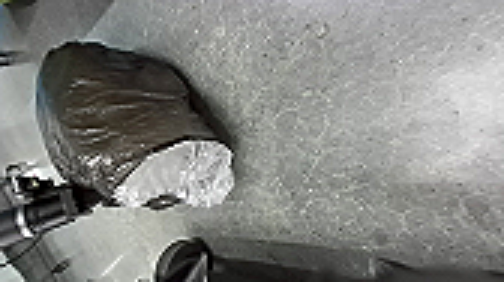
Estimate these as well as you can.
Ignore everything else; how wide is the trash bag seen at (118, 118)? 254 mm
